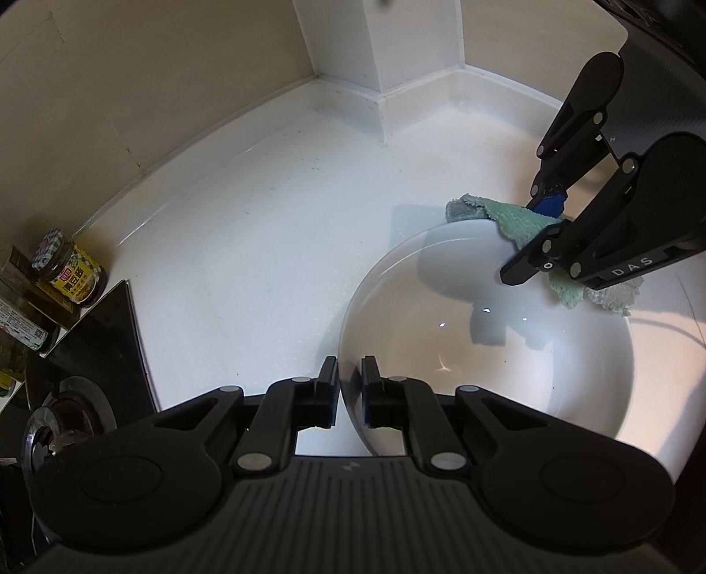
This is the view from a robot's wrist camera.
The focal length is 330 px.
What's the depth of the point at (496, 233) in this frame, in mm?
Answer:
Roughly 172 mm.
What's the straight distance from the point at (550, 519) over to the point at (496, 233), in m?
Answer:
Looks like 0.158 m.
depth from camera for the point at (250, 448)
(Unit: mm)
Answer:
62 mm, roughly.
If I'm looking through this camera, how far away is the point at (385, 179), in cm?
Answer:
I'd say 32.8 cm.
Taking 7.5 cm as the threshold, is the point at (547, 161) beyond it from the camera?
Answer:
yes
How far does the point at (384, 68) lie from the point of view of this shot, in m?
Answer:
Close to 0.306 m.
